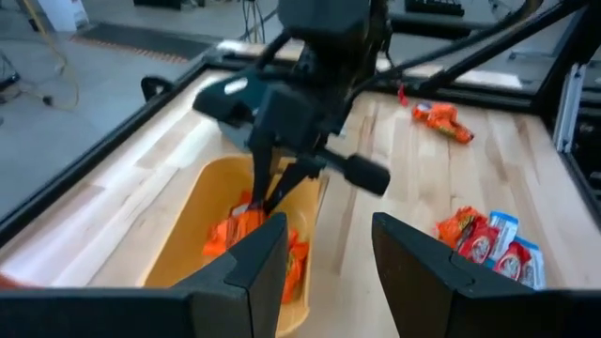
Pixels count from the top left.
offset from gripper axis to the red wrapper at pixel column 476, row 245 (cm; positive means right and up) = (+19, -15)
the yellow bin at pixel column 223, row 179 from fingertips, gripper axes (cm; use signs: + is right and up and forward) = (-11, -9, +26)
